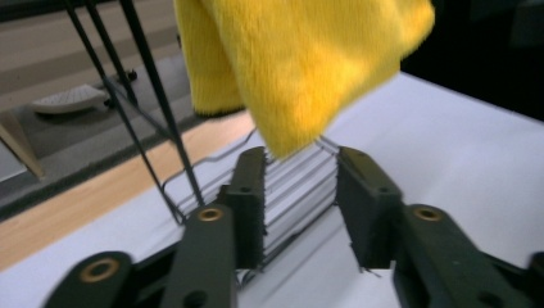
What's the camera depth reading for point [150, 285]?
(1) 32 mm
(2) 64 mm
2
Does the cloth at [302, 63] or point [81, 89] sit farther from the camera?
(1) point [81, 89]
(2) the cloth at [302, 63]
1
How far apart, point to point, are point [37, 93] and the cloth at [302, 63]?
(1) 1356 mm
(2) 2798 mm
1
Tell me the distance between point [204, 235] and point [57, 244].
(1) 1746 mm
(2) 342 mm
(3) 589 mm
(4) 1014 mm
2
